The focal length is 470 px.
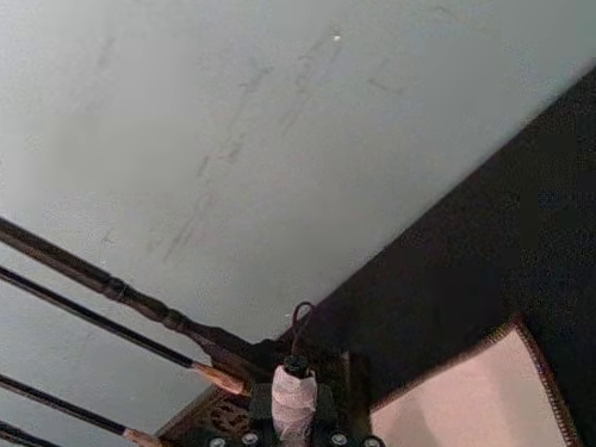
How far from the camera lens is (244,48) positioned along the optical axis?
0.34 metres

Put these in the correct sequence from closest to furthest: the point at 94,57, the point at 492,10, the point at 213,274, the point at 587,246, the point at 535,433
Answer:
the point at 535,433, the point at 587,246, the point at 492,10, the point at 94,57, the point at 213,274

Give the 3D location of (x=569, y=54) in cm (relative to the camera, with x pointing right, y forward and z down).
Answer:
(18.5, 33.7, -11.5)

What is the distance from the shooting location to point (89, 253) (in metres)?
0.47

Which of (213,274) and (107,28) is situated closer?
(107,28)

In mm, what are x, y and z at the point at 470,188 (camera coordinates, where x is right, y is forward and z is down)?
(135, 379, -27)

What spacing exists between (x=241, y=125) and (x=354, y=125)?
3.53 inches

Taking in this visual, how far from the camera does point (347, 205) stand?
16.64 inches

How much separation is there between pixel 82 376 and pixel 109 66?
0.45 metres

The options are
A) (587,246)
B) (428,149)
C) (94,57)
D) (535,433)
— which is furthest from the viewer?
(428,149)

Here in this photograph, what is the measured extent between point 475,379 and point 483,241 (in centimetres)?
10.2

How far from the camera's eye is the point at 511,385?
0.26 m

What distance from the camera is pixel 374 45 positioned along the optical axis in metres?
0.34

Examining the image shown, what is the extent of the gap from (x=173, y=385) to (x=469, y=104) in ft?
1.63

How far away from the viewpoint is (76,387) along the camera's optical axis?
0.64 meters

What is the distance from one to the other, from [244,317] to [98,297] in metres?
0.17

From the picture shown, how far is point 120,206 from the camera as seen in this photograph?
432mm

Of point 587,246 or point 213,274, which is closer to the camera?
point 587,246

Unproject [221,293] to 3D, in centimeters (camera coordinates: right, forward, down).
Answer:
(-8.3, 49.9, 7.6)

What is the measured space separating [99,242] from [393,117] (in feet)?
1.00

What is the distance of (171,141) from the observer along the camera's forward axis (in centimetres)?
38.9

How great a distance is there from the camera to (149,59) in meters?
0.35

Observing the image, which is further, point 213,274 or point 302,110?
point 213,274
